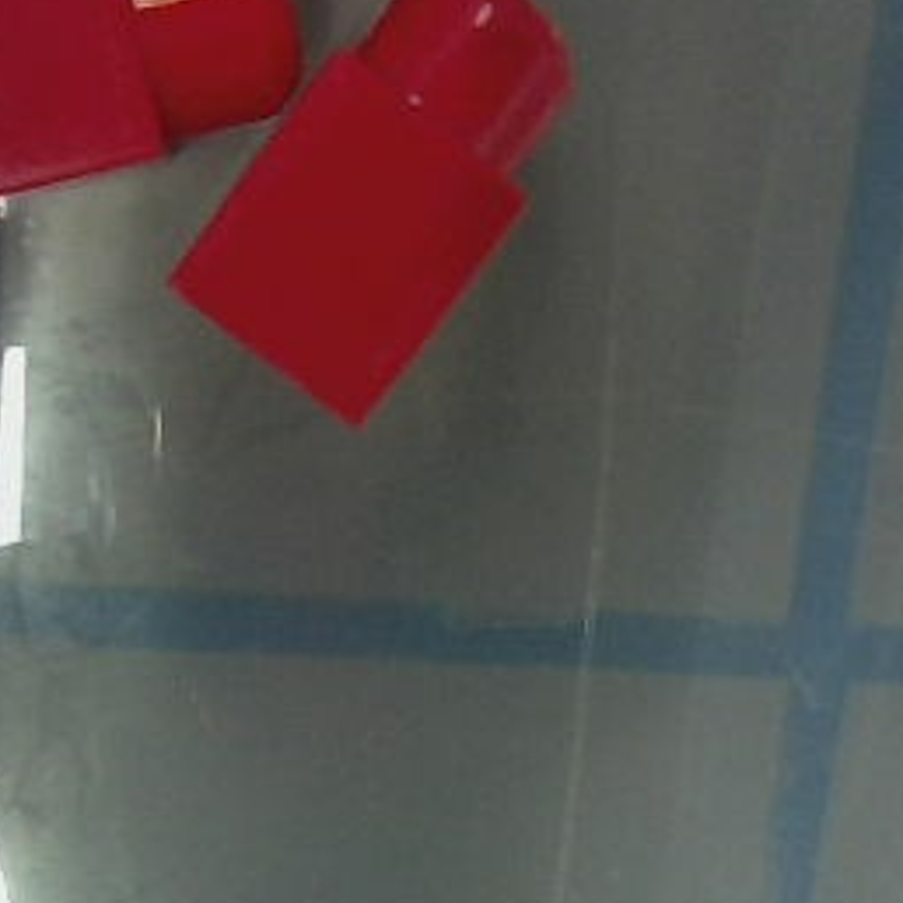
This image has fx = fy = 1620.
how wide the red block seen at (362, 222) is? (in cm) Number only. 3.0
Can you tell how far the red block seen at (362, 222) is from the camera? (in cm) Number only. 20.6
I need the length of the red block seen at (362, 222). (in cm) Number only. 5.6
